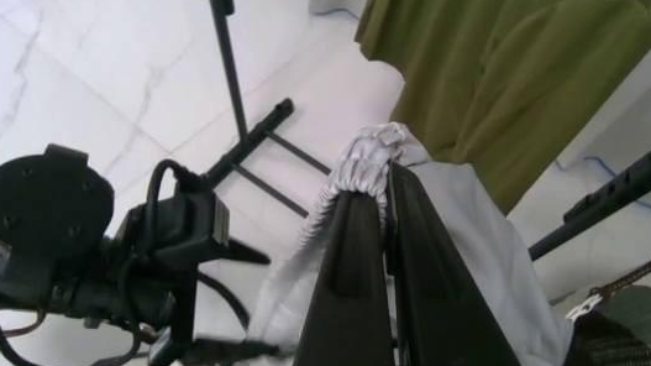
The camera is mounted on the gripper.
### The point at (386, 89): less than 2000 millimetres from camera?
Yep

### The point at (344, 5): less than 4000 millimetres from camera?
Yep

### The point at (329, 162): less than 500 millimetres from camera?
Nope

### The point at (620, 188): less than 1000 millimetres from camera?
Yep

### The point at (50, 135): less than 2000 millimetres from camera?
Yep

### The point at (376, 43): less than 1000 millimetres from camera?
Yep

